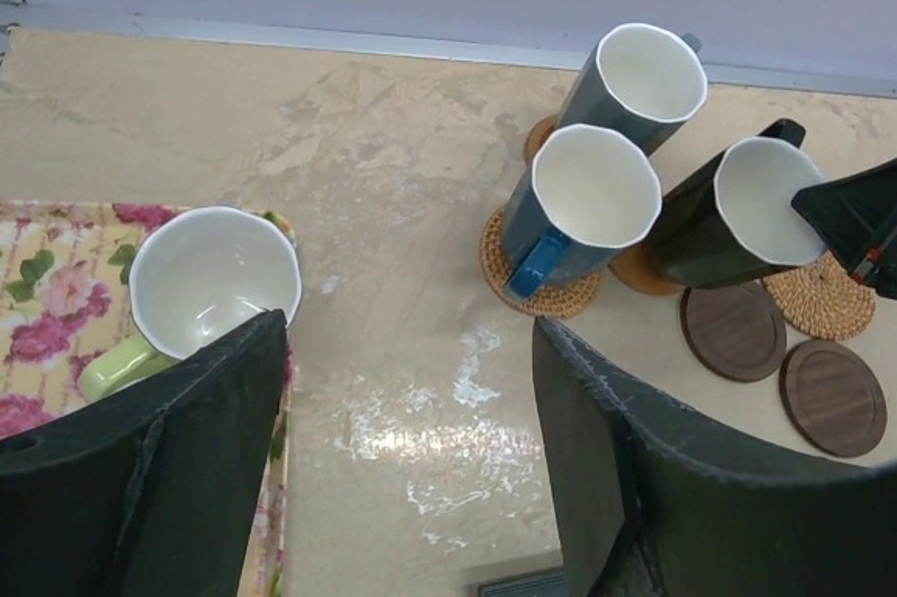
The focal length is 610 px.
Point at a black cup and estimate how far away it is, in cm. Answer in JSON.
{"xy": [730, 228], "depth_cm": 35.2}
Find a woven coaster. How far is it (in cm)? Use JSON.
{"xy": [567, 301], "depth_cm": 45.5}
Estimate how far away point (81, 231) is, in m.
0.41
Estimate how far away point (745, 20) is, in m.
0.57
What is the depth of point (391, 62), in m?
0.52
